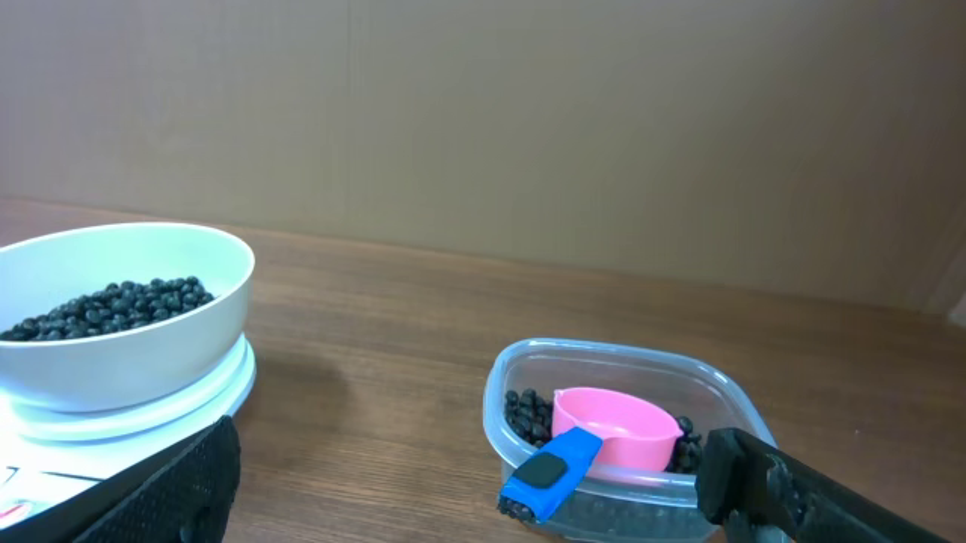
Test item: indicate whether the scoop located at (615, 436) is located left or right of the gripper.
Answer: right
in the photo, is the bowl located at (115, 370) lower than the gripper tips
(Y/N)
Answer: N
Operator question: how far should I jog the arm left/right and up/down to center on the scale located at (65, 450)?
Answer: 9.3 inches to the left, 5.4 inches down
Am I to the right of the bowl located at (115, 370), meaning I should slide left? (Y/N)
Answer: Y
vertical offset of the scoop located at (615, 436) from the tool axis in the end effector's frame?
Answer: 4.6 inches down
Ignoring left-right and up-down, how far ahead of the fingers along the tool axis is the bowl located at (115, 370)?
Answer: approx. 5.6 inches
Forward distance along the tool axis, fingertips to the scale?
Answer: approx. 5.3 inches
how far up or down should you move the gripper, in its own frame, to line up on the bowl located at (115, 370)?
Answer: 3.4 inches down
